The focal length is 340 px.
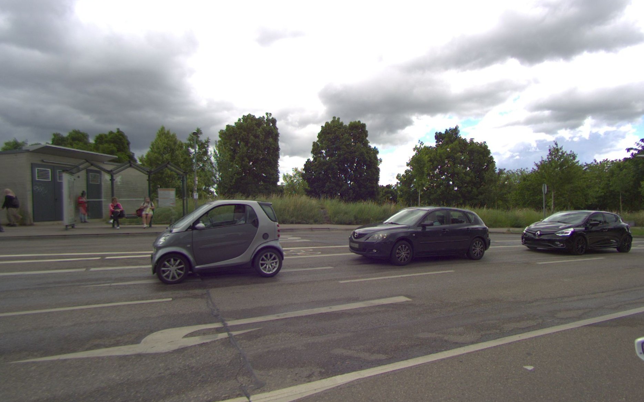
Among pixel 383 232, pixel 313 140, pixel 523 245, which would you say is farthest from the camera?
pixel 313 140

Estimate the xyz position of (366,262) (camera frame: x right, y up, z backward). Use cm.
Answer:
(107, -143, -817)

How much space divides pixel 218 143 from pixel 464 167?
72.8 ft

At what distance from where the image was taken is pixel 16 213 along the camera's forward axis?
15427 mm

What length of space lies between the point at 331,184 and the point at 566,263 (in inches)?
899

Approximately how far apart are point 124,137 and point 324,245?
38.5m

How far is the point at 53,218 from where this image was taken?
57.3 ft

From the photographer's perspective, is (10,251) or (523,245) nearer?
(10,251)

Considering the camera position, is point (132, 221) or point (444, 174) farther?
point (444, 174)

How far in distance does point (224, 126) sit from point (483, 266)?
27.6 meters

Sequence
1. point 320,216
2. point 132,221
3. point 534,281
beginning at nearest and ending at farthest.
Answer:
point 534,281 → point 132,221 → point 320,216

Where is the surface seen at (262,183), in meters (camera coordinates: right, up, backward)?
(-5.33, 1.49, -30.60)

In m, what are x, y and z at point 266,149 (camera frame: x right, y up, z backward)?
(-5.10, 4.50, -31.06)

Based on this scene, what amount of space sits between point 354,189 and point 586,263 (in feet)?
81.9

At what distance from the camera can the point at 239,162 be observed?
1156 inches

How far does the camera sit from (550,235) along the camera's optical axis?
36.1 ft

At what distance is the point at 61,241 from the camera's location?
35.0 ft

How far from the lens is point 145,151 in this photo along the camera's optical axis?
1300 inches

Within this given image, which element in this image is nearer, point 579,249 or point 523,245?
point 579,249

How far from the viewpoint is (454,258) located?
888cm

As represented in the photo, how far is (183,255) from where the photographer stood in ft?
20.7

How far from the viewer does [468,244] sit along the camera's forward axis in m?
9.49

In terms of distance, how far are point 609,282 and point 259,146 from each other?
26.9m
